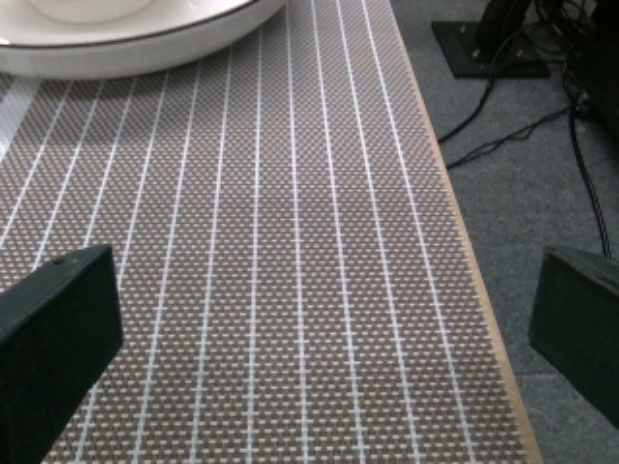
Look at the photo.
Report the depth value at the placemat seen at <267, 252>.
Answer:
The depth is 13 centimeters.
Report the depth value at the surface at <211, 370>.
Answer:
The depth is 11 centimeters.
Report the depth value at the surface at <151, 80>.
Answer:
The depth is 17 centimeters.
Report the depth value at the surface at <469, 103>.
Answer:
The depth is 123 centimeters.
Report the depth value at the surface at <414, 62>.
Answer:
The depth is 133 centimeters.
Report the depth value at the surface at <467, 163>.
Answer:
The depth is 109 centimeters.
